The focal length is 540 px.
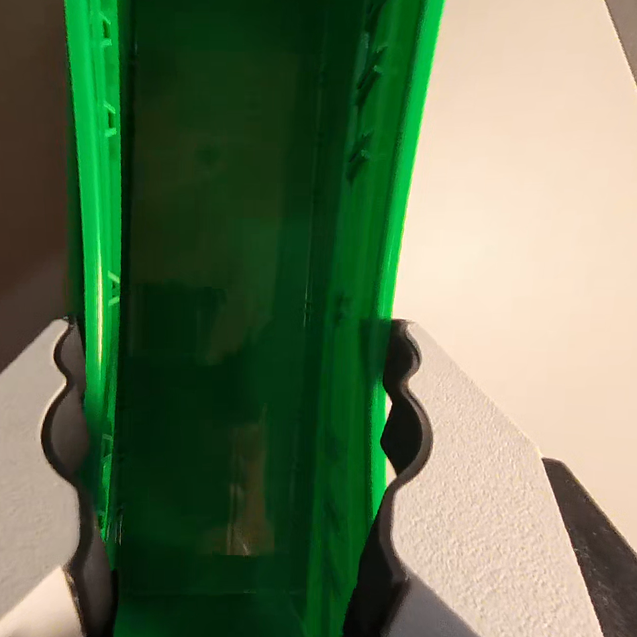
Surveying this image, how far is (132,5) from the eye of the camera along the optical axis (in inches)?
8.79

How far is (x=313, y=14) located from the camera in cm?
23.6

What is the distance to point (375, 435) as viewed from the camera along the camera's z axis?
146 millimetres

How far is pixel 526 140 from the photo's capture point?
0.326m

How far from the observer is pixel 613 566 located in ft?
0.253

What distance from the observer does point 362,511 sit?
153 mm

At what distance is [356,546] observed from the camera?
15.6 centimetres

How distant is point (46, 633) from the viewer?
5.9 centimetres

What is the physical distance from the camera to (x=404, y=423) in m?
0.104
